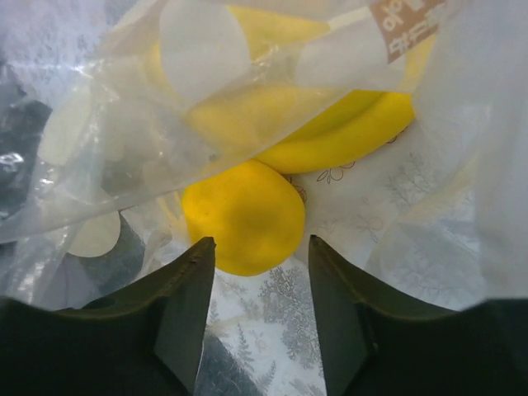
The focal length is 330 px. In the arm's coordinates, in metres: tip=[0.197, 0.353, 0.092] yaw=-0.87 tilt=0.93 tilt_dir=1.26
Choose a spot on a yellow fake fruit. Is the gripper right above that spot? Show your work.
Yellow fake fruit: at (246, 206)
Going straight down, the gripper lands at: (287, 234)
Gap right in the image ~ -0.015 m
Gap up in the image ~ 0.015 m
Image right, in the arm's axes = (cos(yaw), sin(yaw)) = (cos(-0.87), sin(-0.87)) = (0.645, -0.764)
Image up, in the arm's axes = (-sin(yaw), cos(yaw)) = (0.764, 0.645)
Move = gap right * image right + gap up * image up = -0.015 * (0.645, -0.764) + 0.015 * (0.764, 0.645) = (0.002, 0.021) m
Goal = tip + move = (0.197, 0.353) + (0.002, 0.021) = (0.199, 0.374) m
Length of the move = sqrt(0.002**2 + 0.021**2) = 0.021 m
Lined up (within 0.02 m)? 0.021 >= 0.02, so no
